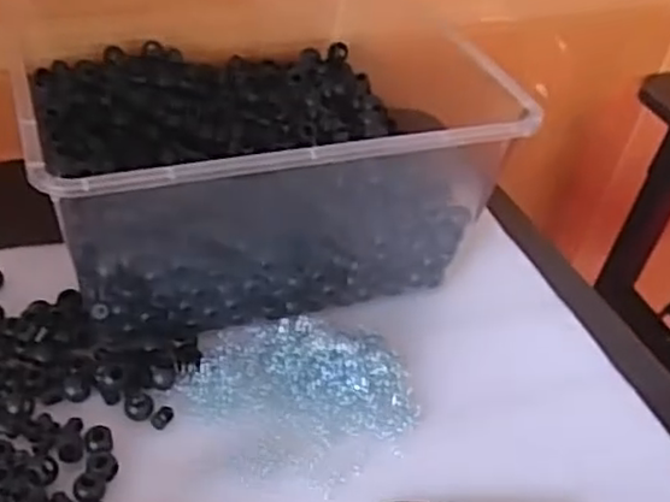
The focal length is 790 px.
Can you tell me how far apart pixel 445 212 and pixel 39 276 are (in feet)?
0.93

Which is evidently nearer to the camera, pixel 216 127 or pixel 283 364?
pixel 283 364

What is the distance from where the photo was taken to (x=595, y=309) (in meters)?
0.57

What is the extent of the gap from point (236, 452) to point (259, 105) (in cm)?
31.3

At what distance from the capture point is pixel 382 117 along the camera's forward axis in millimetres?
628

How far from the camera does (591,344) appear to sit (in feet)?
1.78

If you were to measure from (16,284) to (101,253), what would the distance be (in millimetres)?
113

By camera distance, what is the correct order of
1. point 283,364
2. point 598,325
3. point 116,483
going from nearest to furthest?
point 116,483 → point 283,364 → point 598,325

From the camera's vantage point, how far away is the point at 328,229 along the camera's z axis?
52.5cm

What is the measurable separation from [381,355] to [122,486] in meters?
0.18

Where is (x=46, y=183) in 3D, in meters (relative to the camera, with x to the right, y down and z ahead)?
(-0.147, -0.034, 0.393)

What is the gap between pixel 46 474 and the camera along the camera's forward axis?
1.336ft

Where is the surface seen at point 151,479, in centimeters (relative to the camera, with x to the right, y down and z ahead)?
(-10.3, 12.8, 42.0)

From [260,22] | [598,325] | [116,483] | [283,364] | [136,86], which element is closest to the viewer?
[116,483]

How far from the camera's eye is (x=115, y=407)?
45.5 cm

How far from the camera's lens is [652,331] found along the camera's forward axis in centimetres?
92.1

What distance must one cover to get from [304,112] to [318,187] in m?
0.10

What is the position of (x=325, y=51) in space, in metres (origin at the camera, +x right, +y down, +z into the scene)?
(-0.011, -0.171, 0.720)

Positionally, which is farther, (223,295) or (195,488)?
(223,295)

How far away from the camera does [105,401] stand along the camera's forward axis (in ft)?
1.50

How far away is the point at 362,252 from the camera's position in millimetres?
518

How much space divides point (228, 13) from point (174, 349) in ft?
1.06
